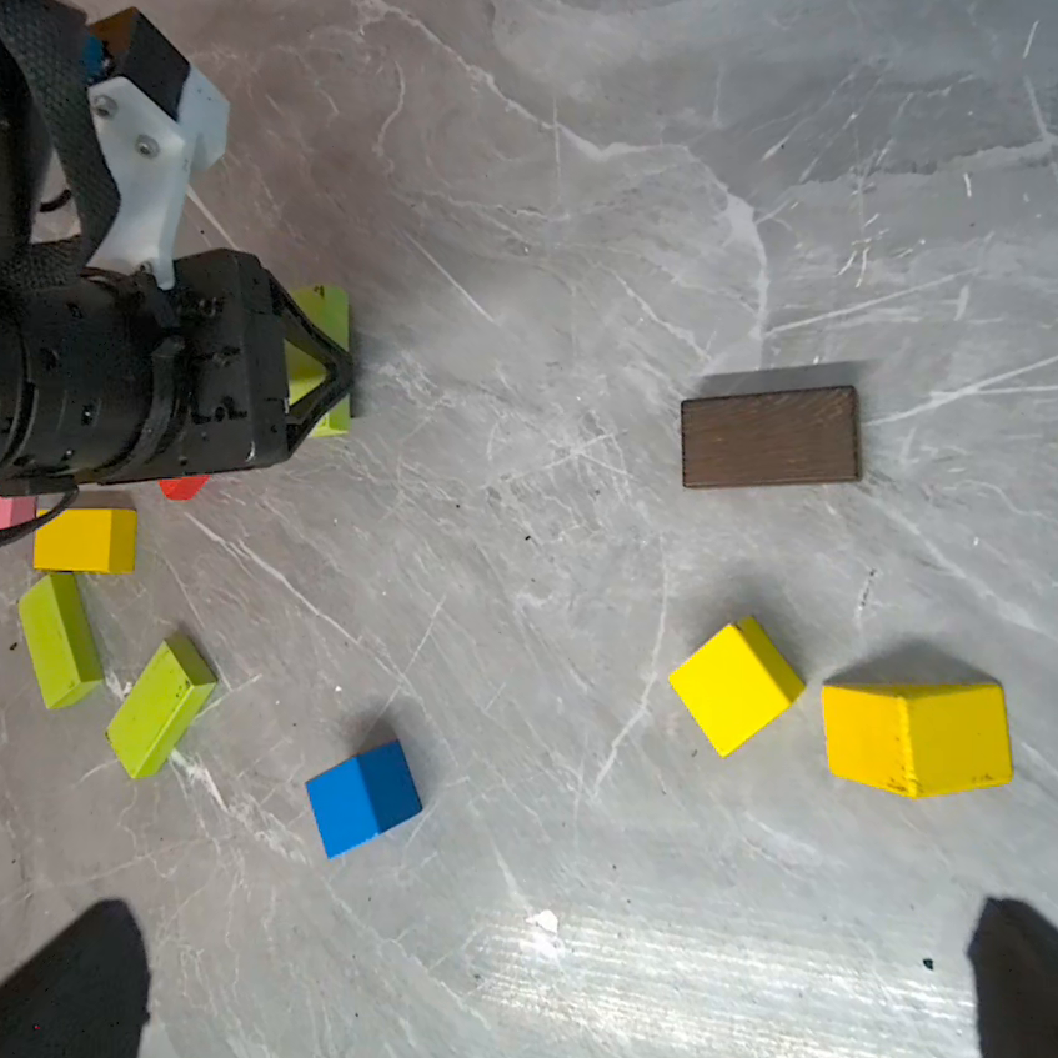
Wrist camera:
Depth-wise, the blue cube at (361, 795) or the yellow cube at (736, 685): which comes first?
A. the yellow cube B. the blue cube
A. the yellow cube
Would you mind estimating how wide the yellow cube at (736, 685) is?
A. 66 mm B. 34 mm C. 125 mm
B. 34 mm
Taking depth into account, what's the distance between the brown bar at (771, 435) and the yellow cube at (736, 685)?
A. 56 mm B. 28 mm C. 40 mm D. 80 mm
D. 80 mm
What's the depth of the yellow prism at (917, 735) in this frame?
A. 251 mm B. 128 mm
A. 251 mm
